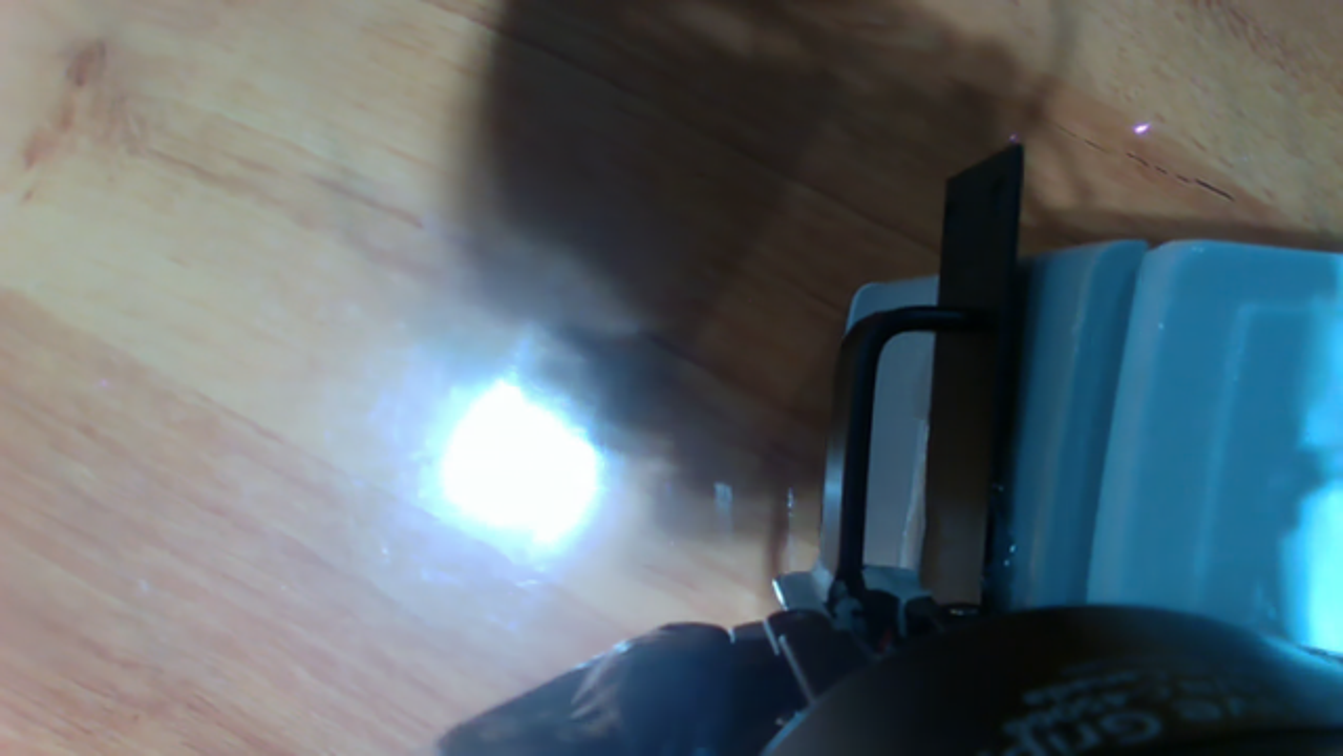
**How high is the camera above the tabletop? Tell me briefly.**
It's 14.2 in up.

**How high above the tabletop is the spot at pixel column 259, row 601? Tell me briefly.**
Its height is 0.0 in.

